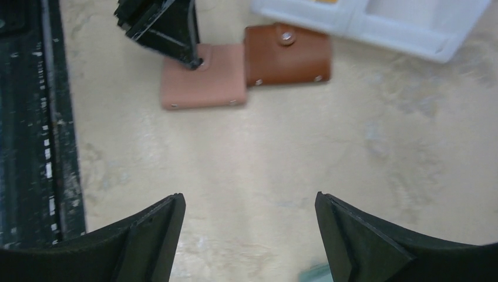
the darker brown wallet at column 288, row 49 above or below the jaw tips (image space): above
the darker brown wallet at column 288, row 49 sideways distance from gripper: 2 inches right
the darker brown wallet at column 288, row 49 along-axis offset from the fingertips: 9 inches
